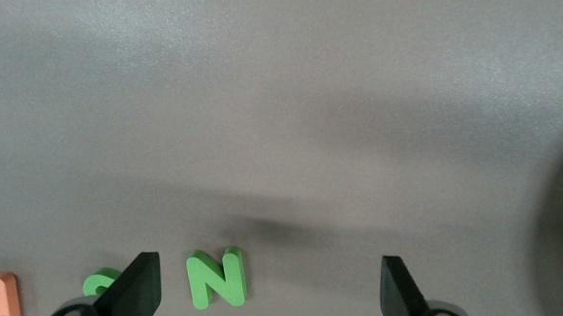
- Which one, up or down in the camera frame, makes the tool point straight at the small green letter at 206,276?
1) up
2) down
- 2)
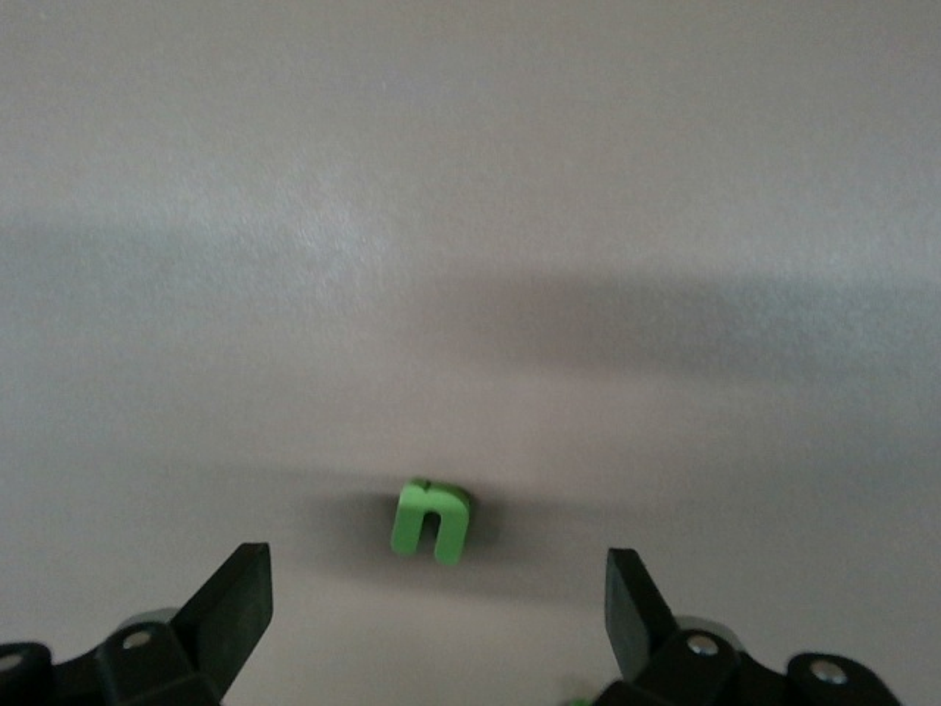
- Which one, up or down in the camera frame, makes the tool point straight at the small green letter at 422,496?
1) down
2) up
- 2)
